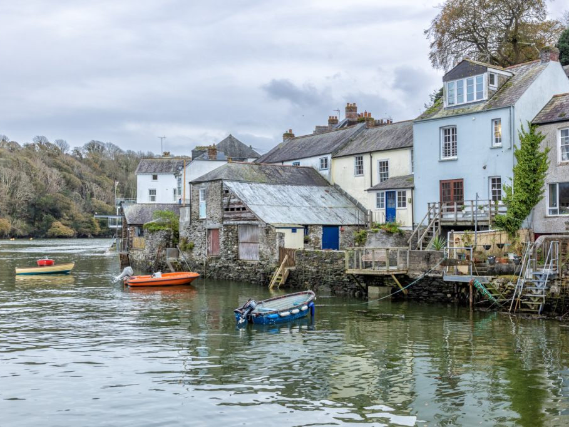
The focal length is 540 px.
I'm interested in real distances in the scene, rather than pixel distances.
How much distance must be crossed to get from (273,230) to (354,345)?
17.3 metres

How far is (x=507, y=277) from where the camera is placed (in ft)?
76.4

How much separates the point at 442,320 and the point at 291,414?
469 inches

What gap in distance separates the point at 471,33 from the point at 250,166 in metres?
20.3

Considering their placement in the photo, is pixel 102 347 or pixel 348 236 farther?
pixel 348 236

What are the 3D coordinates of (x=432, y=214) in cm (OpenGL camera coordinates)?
(863, -5, -3187)

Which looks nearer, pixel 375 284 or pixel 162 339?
pixel 162 339

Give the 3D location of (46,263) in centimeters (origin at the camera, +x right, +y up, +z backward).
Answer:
(-1915, -401, -4331)

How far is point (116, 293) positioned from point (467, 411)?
2417 cm

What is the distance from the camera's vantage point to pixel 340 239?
38.0m

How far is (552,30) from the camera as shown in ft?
146

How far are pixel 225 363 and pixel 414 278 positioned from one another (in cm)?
1379

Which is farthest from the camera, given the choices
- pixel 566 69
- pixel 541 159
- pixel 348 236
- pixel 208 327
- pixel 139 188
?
pixel 139 188

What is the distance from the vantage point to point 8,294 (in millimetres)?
29940

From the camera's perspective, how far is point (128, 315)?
2336 cm

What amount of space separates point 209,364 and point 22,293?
19.9 m

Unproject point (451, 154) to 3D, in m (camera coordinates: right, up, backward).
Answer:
(9.67, 3.44, -31.82)

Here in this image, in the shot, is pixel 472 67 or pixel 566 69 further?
pixel 566 69

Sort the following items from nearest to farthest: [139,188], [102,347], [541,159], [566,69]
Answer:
[102,347] → [541,159] → [566,69] → [139,188]

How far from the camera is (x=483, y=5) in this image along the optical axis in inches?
1624

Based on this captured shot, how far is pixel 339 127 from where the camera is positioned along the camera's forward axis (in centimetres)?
5123

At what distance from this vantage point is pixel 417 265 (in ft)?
86.0

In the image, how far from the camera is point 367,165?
135ft
